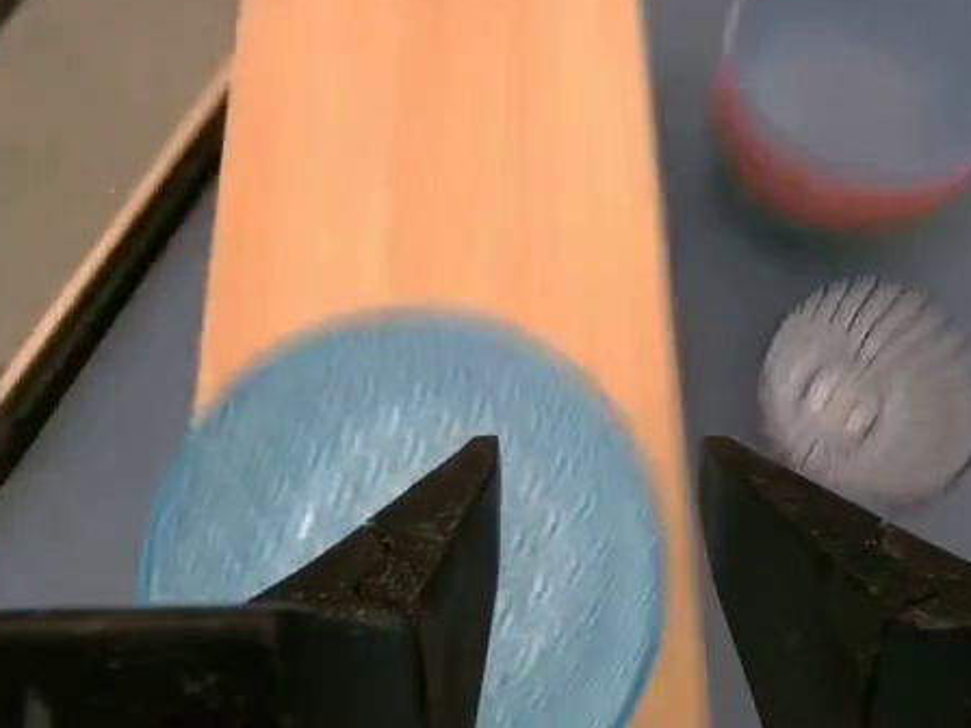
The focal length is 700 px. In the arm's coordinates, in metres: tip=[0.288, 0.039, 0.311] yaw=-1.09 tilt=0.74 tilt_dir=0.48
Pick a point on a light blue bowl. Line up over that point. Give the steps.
Light blue bowl: pixel (350, 414)
Spot straight below the gripper: (555, 591)
Offset right in the image ≈ -0.062 m
Offset up in the image ≈ 0.034 m
Image right, in the arm's axes = (cos(yaw), sin(yaw)) = (cos(-1.09), sin(-1.09)) = (0.462, -0.887)
Image up, in the arm's axes = (-sin(yaw), cos(yaw)) = (0.887, 0.462)
Move = offset right × image right + offset up × image up = -0.062 × (0.462, -0.887) + 0.034 × (0.887, 0.462) = (0.002, 0.071) m
Goal = tip + move = (0.288, 0.039) + (0.002, 0.071) = (0.290, 0.110) m
Distance to move = √(0.002² + 0.071²) = 0.071 m
Lined up before moving (within 0.02 m)? 0.071 ≥ 0.02, so no
